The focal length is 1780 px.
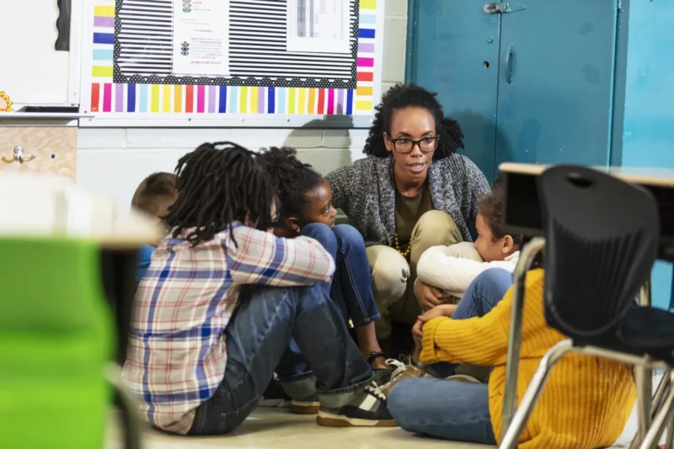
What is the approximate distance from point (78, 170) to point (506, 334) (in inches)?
102

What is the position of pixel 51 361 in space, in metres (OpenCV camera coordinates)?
(-0.28, 0.14, 1.77)

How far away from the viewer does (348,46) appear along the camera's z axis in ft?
24.0

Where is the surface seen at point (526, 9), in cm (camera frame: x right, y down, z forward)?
(69, -78, 648)

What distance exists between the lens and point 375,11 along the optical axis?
24.3 ft

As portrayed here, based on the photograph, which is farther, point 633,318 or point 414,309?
point 414,309

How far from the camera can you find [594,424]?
4.23m

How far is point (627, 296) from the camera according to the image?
11.3ft

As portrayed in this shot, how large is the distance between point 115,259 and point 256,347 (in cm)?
236

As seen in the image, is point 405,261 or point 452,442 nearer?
point 452,442

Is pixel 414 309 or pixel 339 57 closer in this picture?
pixel 414 309

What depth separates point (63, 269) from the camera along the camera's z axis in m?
1.77

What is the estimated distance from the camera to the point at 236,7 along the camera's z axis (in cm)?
680

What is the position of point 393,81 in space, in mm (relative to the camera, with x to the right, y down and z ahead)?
(239, -610, 7576)

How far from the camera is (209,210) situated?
15.1 feet

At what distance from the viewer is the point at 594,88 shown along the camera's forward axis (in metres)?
5.96

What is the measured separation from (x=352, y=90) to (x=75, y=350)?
18.5ft

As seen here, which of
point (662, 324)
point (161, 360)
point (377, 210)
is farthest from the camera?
point (377, 210)

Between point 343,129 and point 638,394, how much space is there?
360cm

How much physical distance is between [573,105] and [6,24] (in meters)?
1.95

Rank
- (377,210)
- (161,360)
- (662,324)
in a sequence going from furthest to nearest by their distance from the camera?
(377,210) > (161,360) > (662,324)

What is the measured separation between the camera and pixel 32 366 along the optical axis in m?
1.77

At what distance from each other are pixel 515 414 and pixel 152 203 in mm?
1982
